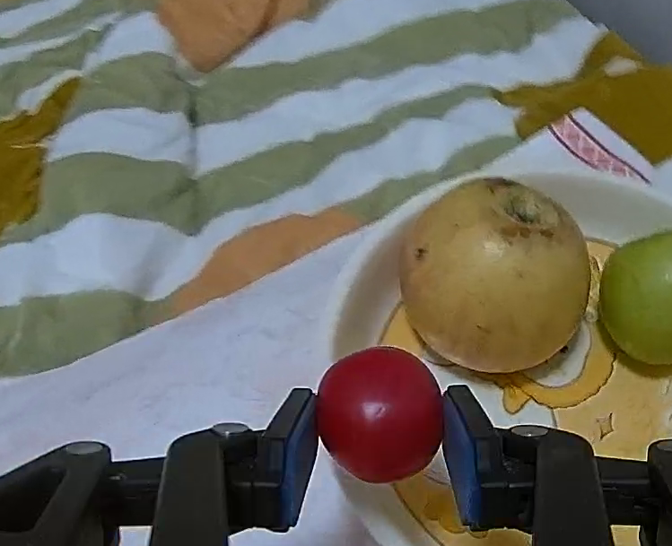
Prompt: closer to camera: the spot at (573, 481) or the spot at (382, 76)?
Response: the spot at (573, 481)

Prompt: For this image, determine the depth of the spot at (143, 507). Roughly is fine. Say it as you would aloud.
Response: ten centimetres

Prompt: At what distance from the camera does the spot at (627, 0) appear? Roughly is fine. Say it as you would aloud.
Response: eighty-four centimetres

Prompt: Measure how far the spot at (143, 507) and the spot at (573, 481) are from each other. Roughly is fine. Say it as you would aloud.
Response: seven centimetres

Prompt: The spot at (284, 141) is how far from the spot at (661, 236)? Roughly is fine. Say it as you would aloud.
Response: forty-five centimetres

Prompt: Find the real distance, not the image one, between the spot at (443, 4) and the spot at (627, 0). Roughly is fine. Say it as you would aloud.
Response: thirty-two centimetres

